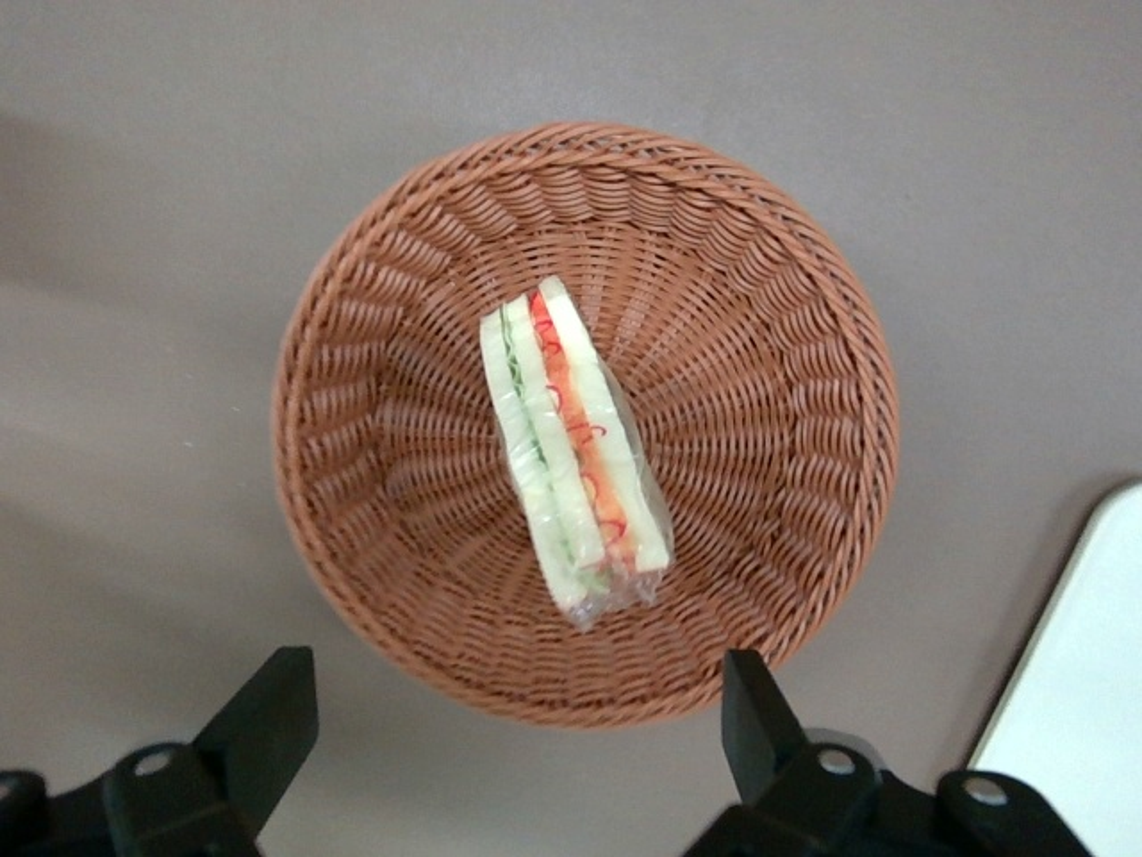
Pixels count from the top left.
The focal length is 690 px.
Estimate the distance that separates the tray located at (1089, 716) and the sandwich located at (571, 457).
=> about 36.7cm
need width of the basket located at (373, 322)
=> about 28.9cm
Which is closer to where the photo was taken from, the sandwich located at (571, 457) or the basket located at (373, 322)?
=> the sandwich
